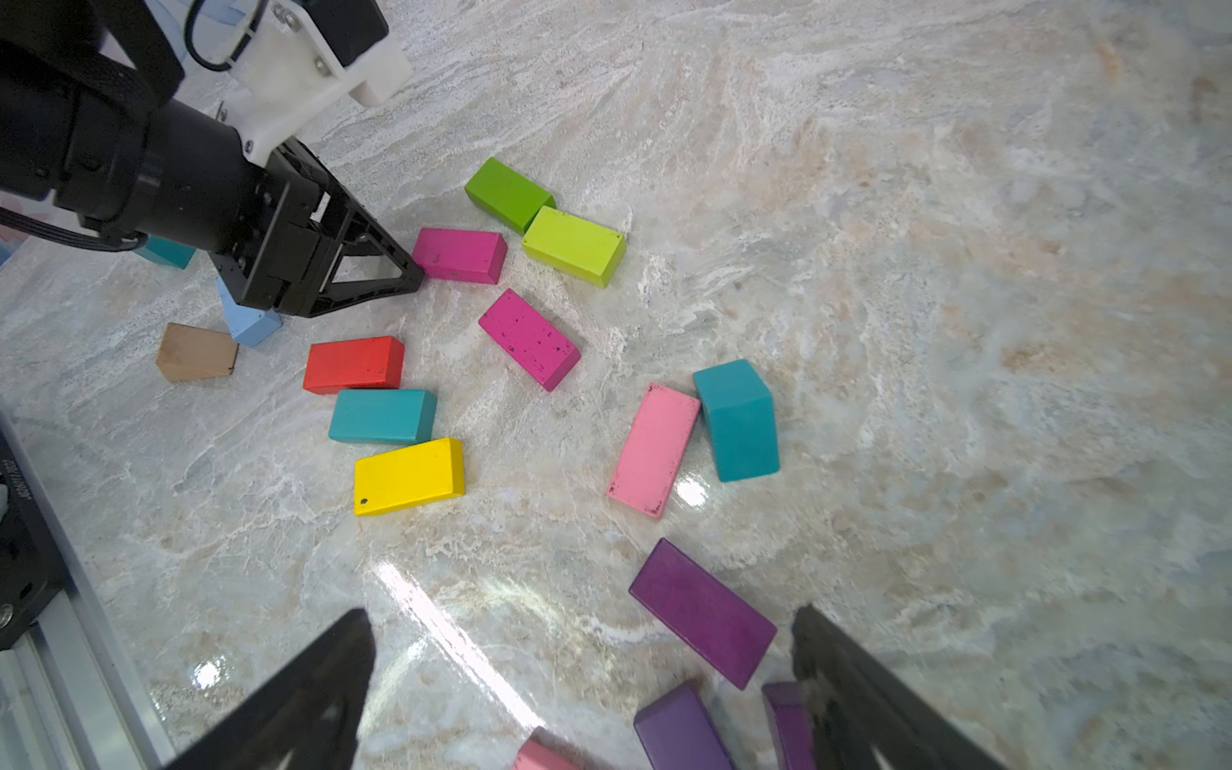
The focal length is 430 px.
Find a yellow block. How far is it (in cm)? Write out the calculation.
Pixel: (412, 477)
Edge pixels: (355, 489), (463, 464)
Apparent size = √((463 - 355)² + (489 - 464)²) = 111 px
Physical size ≈ 6.3 cm
Depth = focal length × physical size / apparent size = 430 × 6.3 / 111 = 24.4 cm
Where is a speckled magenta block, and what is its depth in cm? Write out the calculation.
Pixel: (541, 348)
Edge pixels: (493, 305), (567, 373)
Apparent size = √((567 - 493)² + (373 - 305)²) = 100 px
Physical size ≈ 6.3 cm
Depth = focal length × physical size / apparent size = 430 × 6.3 / 100 = 27.1 cm
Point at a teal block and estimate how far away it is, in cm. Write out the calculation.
Pixel: (738, 402)
Edge pixels: (709, 428), (774, 412)
Apparent size = √((774 - 709)² + (428 - 412)²) = 67 px
Physical size ≈ 3.1 cm
Depth = focal length × physical size / apparent size = 430 × 3.1 / 67 = 19.9 cm
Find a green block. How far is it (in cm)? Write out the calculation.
Pixel: (502, 190)
Edge pixels: (496, 217), (522, 176)
Apparent size = √((522 - 496)² + (217 - 176)²) = 49 px
Physical size ≈ 3.2 cm
Depth = focal length × physical size / apparent size = 430 × 3.2 / 49 = 28.1 cm
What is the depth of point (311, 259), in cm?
21.6
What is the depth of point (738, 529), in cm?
21.3
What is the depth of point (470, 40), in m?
0.370
